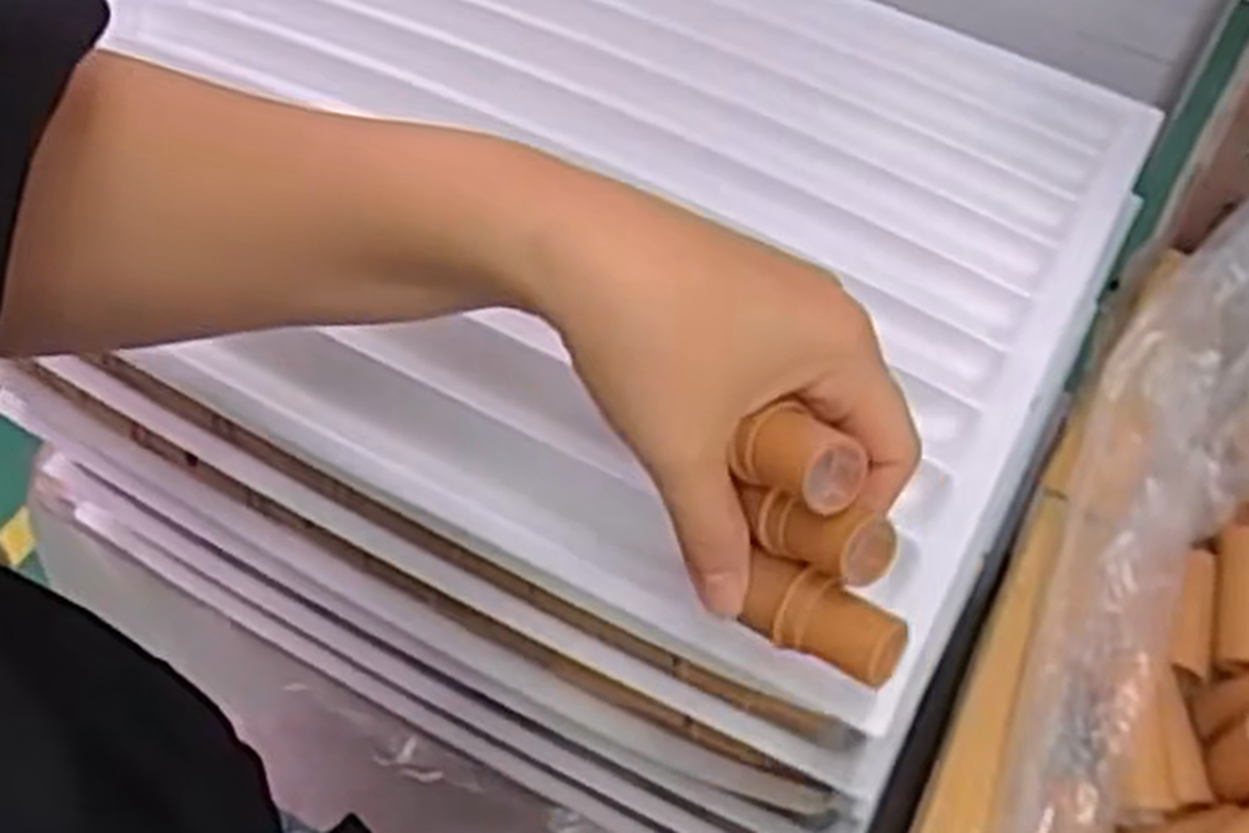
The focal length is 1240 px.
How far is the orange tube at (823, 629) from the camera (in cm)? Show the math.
Opposite edges: (746, 587), (902, 655)
Actual span ≈ 4.7 cm
Span in the image = √((902 − 746)² + (655 − 587)²) = 170 px
Distance from the camera = focal length × actual span / span in the image = 1240 × 4.7 / 170 = 34.3 cm
